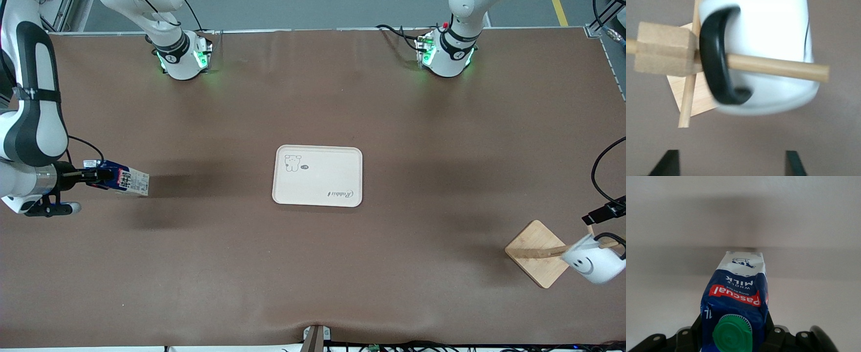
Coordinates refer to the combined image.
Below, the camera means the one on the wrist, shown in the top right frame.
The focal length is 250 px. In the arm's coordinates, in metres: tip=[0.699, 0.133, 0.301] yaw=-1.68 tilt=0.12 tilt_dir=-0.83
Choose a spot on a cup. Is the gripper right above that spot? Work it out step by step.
Cup: at (761, 45)
Where the gripper would land: (730, 108)
Error right in the image: about 0.021 m
Error up in the image: about 0.083 m
Image right, in the arm's axes = (cos(yaw), sin(yaw)) = (cos(-1.68), sin(-1.68)) = (-0.109, -0.994)
Image up, in the arm's axes = (-sin(yaw), cos(yaw)) = (0.994, -0.109)
Move = error right * image right + error up * image up = 0.021 * (-0.109, -0.994) + 0.083 * (0.994, -0.109) = (0.080, -0.030) m
Goal = tip + move = (0.699, 0.133) + (0.080, -0.030) = (0.779, 0.103) m
Distance to move = sqrt(0.080^2 + (-0.030)^2) = 0.085 m
Lined up (within 0.02 m)? 0.085 >= 0.02, so no
